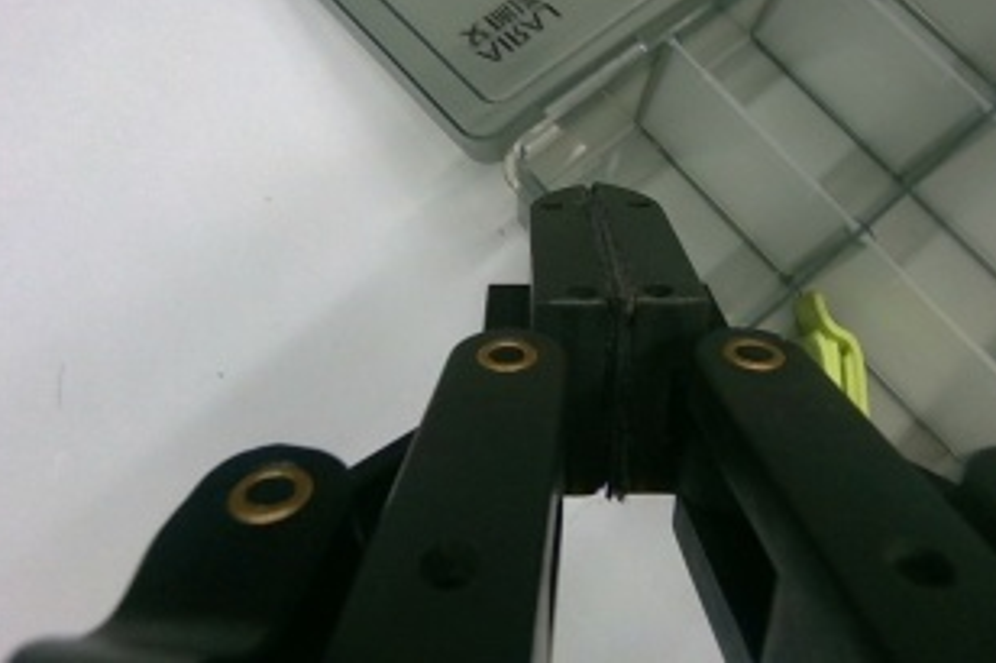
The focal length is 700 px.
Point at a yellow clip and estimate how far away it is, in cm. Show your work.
Location: (832, 347)
Edge pixels: (798, 303), (864, 386)
Size in the image = √((864 − 798)² + (386 − 303)²) = 106 px
Real size ≈ 2.7 cm
Depth = focal length × real size / size in the image = 700 × 2.7 / 106 = 17.8 cm
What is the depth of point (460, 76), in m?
0.188
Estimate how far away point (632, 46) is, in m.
0.163
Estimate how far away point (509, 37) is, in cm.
19.1
